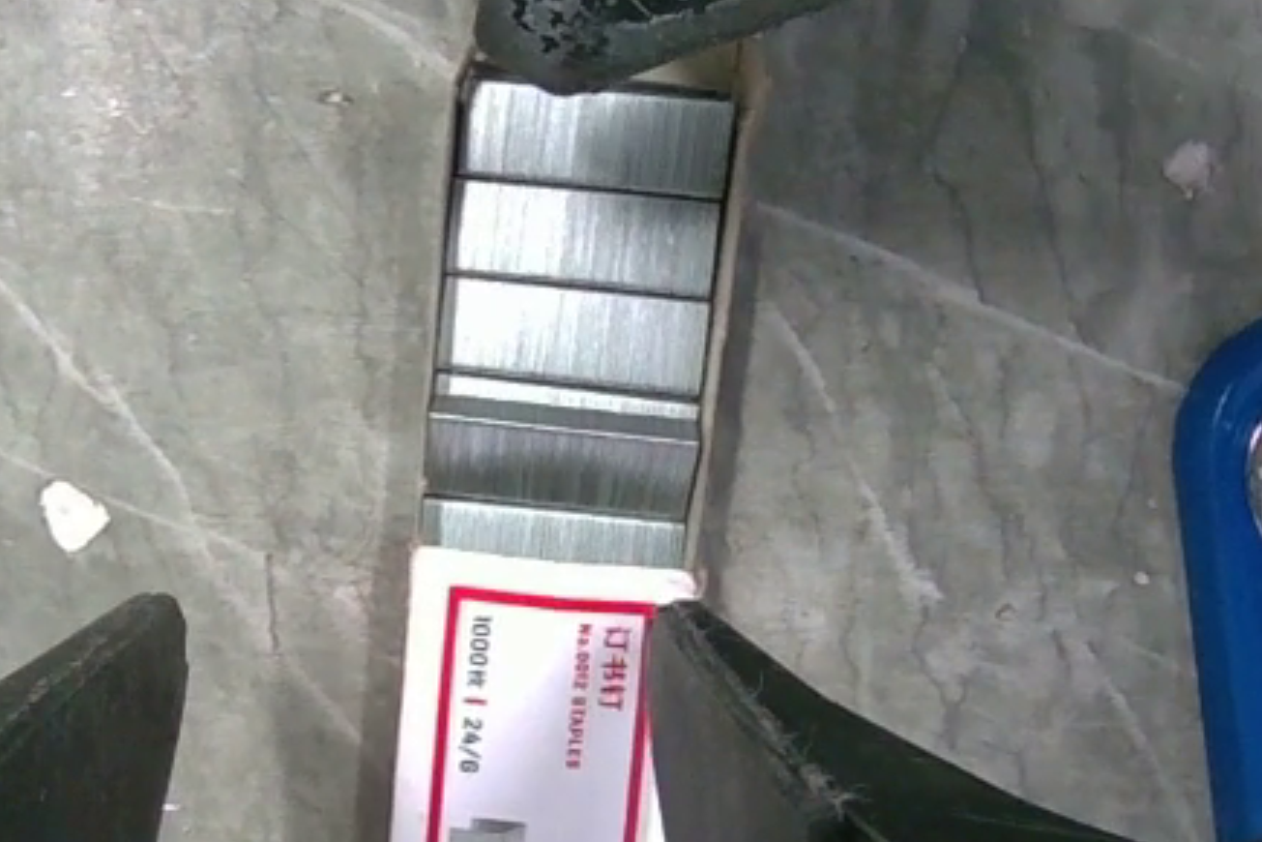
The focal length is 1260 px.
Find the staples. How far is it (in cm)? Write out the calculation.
Location: (578, 335)
Endpoints: (458, 323), (703, 351)
Span in the image = sqrt((703 - 458)**2 + (351 - 323)**2) = 247 px
Actual span ~ 3.2 cm
Depth = focal length * actual span / span in the image = 1260 * 3.2 / 247 = 16.3 cm
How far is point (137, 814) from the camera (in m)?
0.129
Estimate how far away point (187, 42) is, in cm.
17.4
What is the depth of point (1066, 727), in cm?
17.3
